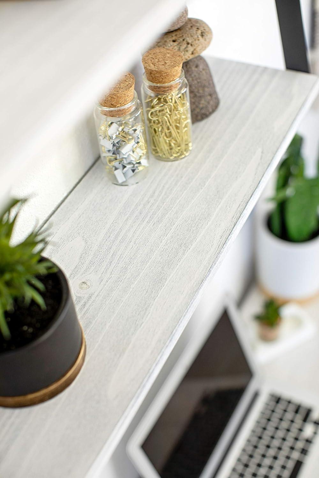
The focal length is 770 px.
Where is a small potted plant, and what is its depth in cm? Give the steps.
Pixel: (269, 321)
Edge pixels: (267, 341), (271, 299)
Size in pixels = sqrt((271 - 267)^2 + (341 - 299)^2) = 42 px
Real size: about 5.8 cm
Distance from the camera = focal length * real size / size in pixels = 770 * 5.8 / 42 = 106.3 cm
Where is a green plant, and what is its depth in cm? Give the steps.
Pixel: (270, 313)
Edge pixels: (265, 324), (274, 300)
Size in pixels = sqrt((274 - 265)^2 + (324 - 300)^2) = 26 px
Real size: about 3.5 cm
Distance from the camera = focal length * real size / size in pixels = 770 * 3.5 / 26 = 103.7 cm
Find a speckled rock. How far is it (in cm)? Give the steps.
Pixel: (200, 88)
Edge pixels: (195, 57), (205, 117)
Size in pixels = sqrt((205 - 195)^2 + (117 - 57)^2) = 61 px
Real size: about 5.1 cm
Distance from the camera = focal length * real size / size in pixels = 770 * 5.1 / 61 = 64.4 cm
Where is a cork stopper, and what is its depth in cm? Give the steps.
Pixel: (162, 67)
Edge pixels: (162, 47), (162, 91)
Size in pixels = 91 - 47 = 44 px
Real size: about 3.3 cm
Distance from the camera = focal length * real size / size in pixels = 770 * 3.3 / 44 = 57.8 cm
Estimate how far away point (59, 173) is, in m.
0.60
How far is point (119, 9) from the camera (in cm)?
42.4
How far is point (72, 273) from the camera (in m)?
0.56
